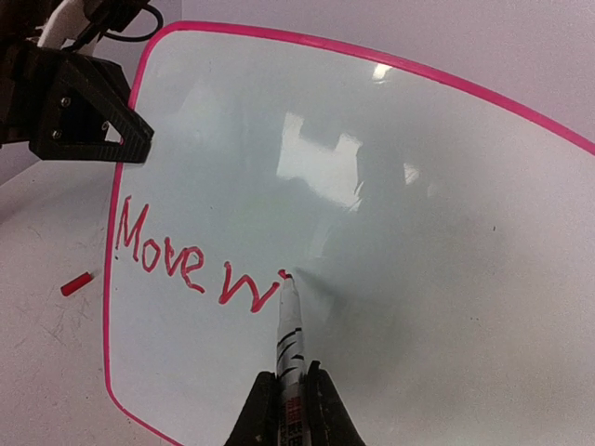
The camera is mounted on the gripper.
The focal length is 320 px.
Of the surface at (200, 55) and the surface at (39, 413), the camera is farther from the surface at (39, 413).
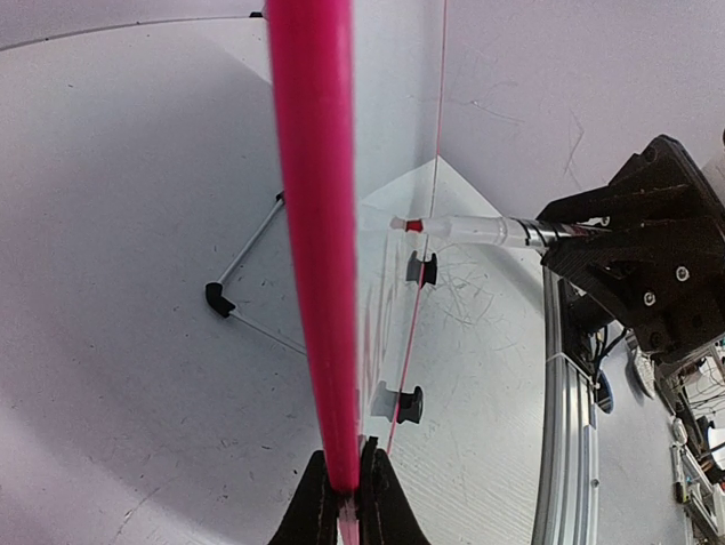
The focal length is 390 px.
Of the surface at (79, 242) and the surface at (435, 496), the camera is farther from the surface at (435, 496).
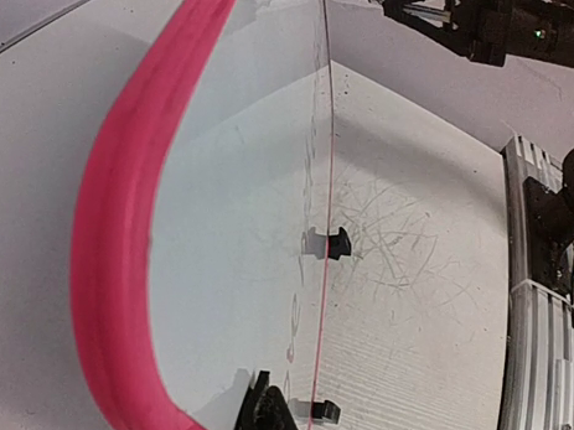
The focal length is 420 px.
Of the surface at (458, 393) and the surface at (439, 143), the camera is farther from the surface at (439, 143).
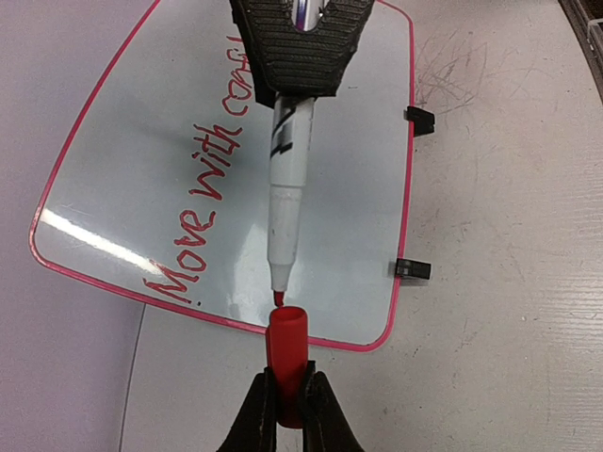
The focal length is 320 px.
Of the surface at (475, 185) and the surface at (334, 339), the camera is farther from the surface at (475, 185).
